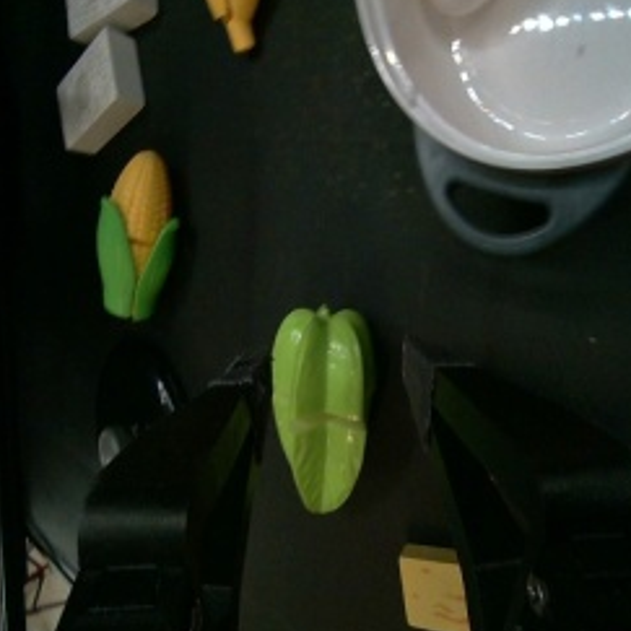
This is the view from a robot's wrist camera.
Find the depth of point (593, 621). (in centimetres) ~6.2 cm.
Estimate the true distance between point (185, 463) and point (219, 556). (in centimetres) ~3.4 cm.
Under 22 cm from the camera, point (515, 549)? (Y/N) Y.
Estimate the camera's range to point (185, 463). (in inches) ~3.1 in.
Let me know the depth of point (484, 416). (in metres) ~0.090 m.
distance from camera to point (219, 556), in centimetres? ~10.4 cm.
